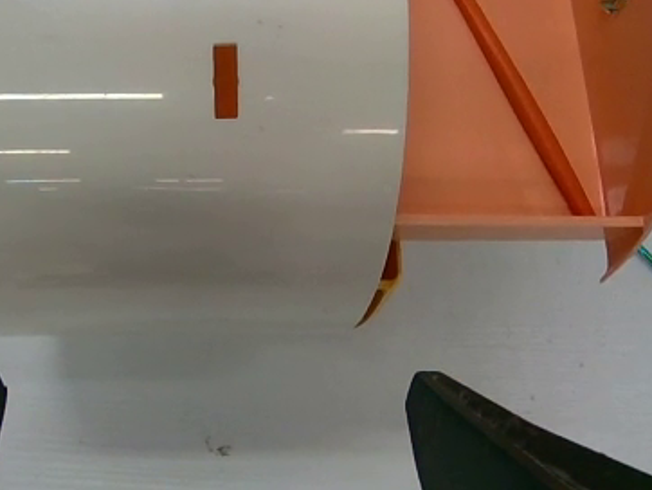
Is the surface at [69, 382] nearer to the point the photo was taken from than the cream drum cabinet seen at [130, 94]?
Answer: No.
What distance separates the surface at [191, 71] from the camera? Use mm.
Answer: 208
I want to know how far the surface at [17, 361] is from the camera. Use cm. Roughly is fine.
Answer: 40
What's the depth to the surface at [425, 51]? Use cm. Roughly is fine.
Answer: 30
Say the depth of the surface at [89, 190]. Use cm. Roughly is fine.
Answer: 21
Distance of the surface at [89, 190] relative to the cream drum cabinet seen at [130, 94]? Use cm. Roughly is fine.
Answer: 3
